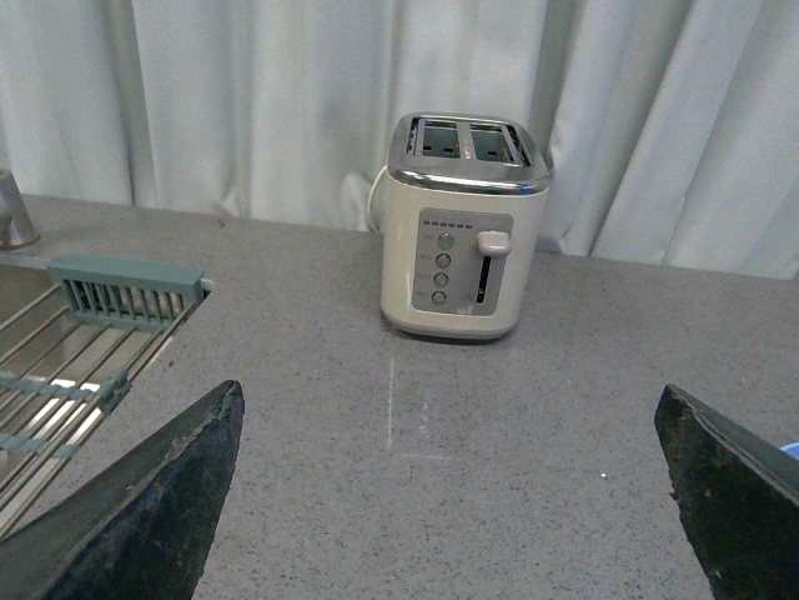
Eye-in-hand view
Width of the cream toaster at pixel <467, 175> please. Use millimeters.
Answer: 146
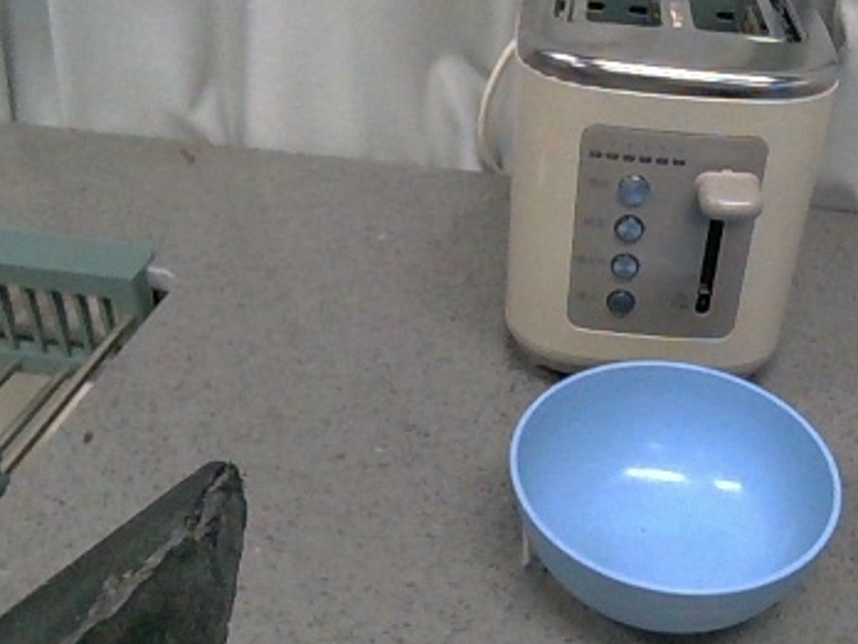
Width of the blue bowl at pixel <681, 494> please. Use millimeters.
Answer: 131
